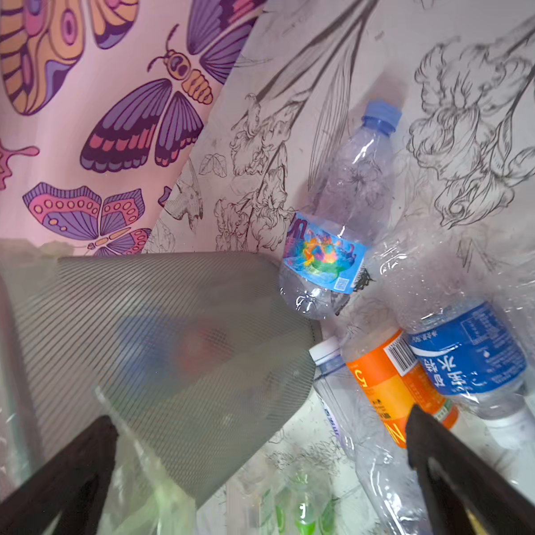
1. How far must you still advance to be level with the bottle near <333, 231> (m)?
0.194 m.
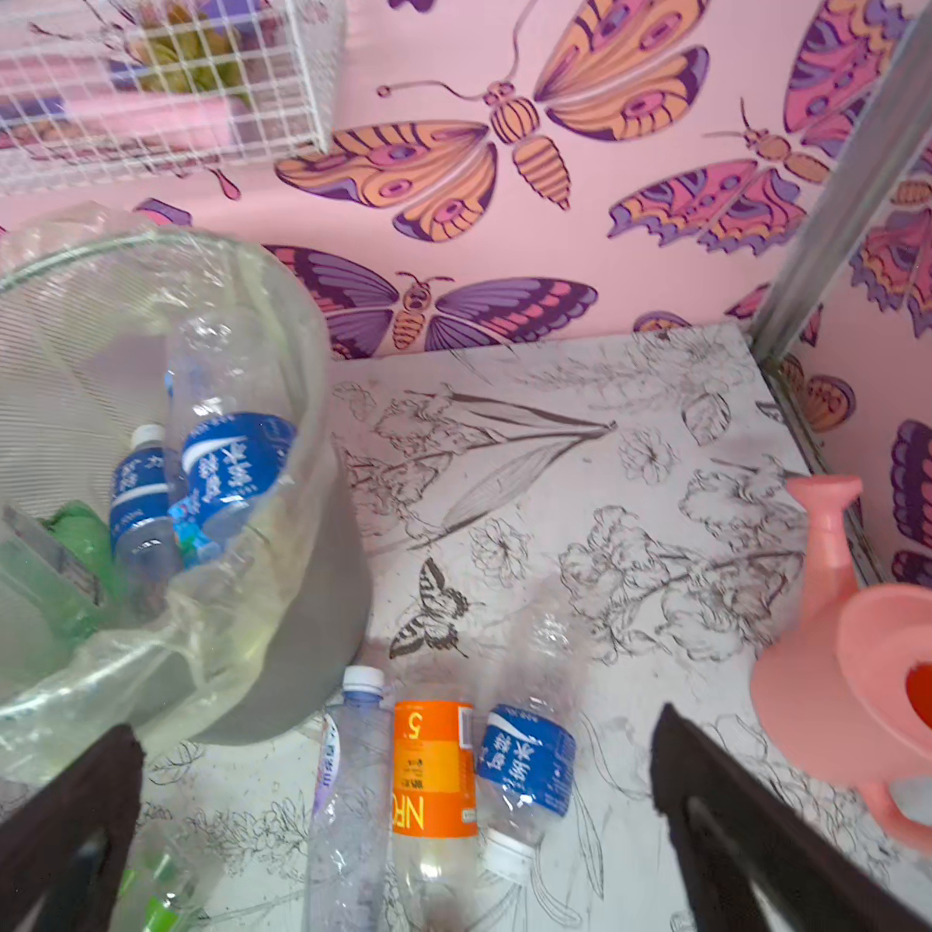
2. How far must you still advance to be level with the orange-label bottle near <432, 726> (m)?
0.184 m.
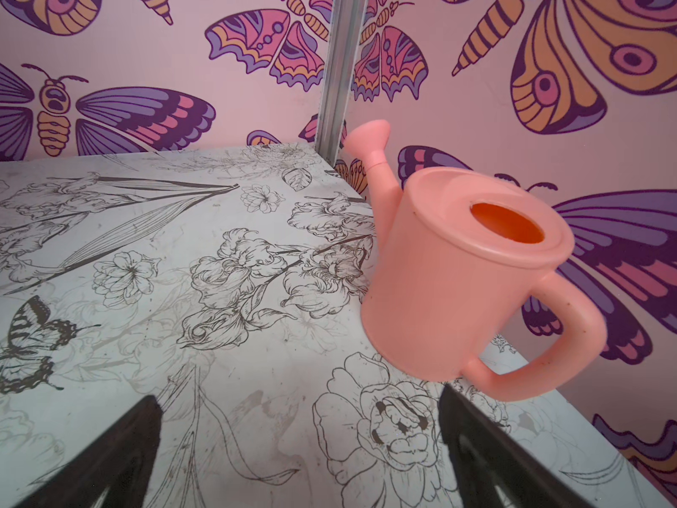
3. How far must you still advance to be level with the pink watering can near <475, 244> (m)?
0.069 m.
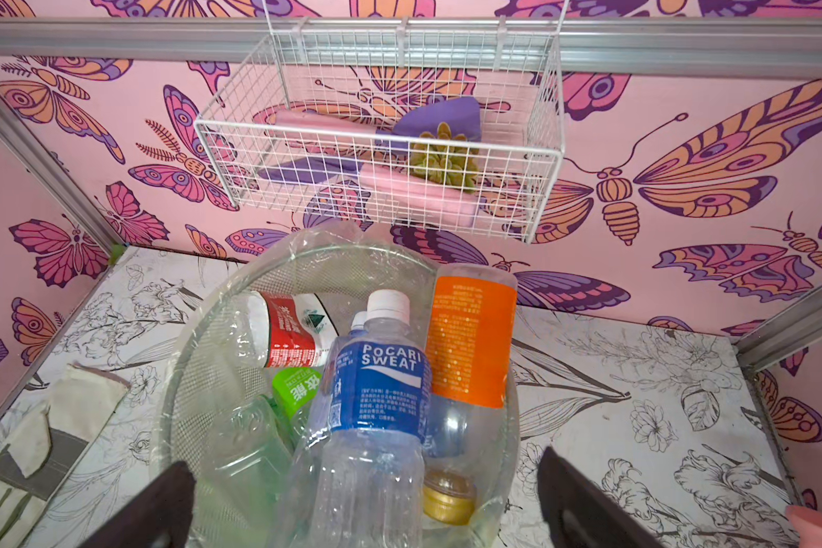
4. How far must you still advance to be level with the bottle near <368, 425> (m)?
0.075 m.
